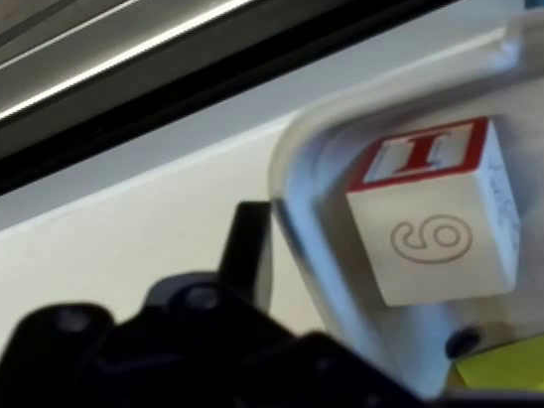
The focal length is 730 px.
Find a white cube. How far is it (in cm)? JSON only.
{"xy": [428, 191], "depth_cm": 15.4}
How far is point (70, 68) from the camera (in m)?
0.263
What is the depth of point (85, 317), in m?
0.108
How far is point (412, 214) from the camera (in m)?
0.157
